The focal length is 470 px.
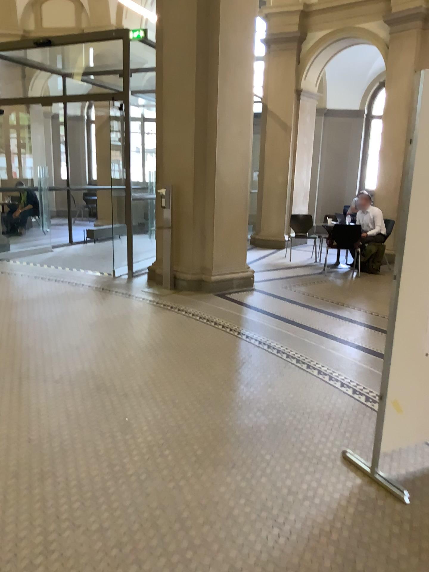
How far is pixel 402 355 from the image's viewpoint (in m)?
2.30

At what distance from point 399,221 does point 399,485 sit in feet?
4.31

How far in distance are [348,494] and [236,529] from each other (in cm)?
61

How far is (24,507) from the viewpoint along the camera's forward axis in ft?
7.02

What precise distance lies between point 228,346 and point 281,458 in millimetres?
1748

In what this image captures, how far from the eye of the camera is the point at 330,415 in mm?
3035

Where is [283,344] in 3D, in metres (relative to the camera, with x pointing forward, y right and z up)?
(4.33, 0.62, -0.54)

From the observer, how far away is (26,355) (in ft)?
12.7

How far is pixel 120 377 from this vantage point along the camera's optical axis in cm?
351

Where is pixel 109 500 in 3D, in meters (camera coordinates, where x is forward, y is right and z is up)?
(2.19, -0.49, -1.00)

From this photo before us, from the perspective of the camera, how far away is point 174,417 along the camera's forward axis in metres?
2.96

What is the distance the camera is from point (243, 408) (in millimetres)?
3102

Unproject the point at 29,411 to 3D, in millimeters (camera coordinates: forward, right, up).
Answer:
(2986, -1172, -797)

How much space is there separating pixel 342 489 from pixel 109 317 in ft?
10.4

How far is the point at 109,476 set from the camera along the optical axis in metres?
2.37

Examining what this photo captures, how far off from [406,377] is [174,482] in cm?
126

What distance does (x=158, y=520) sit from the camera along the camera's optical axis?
208 centimetres

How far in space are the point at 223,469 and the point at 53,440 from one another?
976mm
